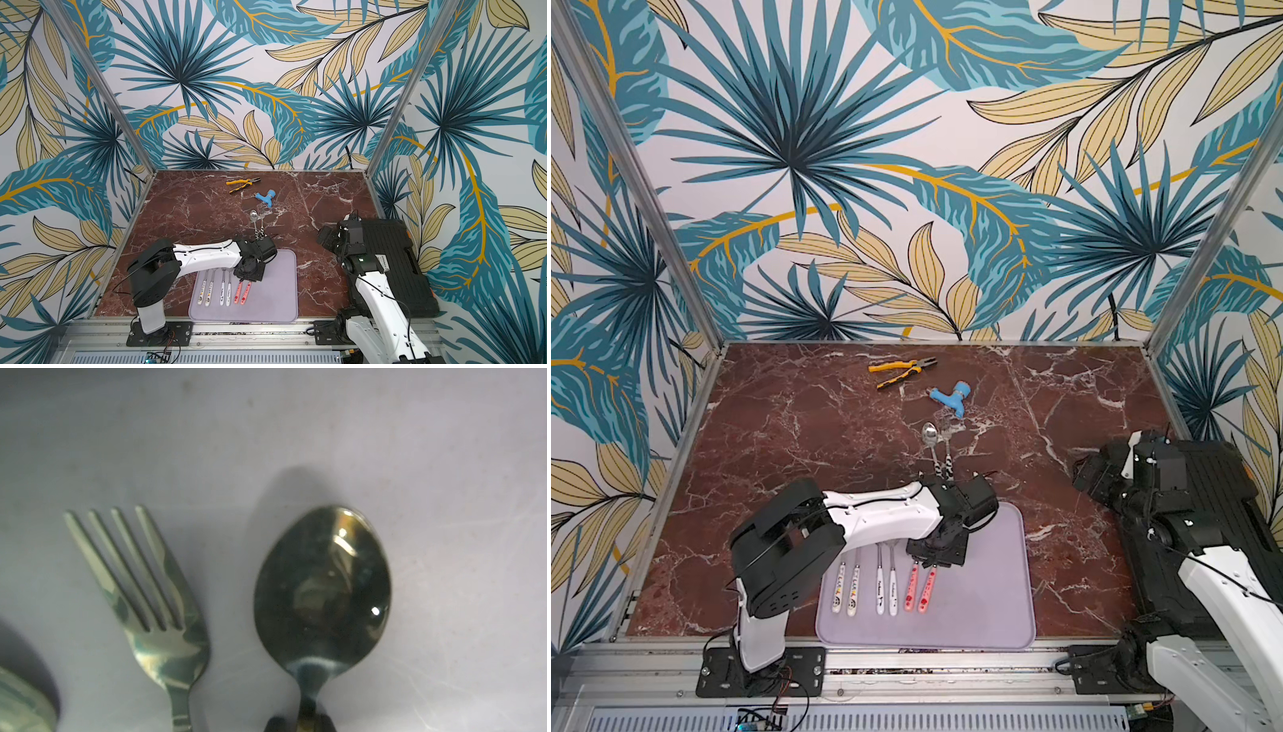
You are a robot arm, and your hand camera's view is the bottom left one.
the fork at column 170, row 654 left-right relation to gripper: Left.
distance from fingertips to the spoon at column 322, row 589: 5.2 centimeters.
